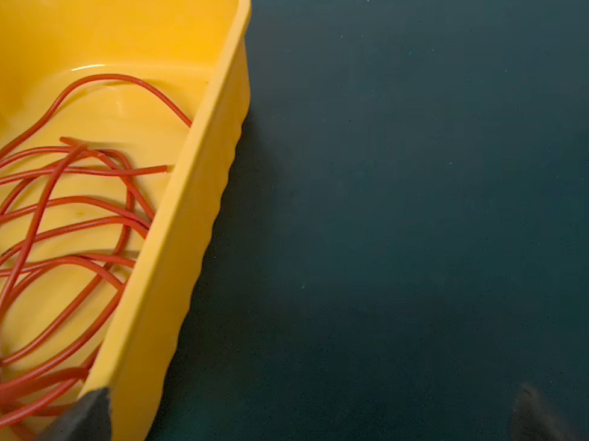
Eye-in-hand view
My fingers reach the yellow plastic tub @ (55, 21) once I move 6 inches to the left, 2 inches up and 8 inches forward.
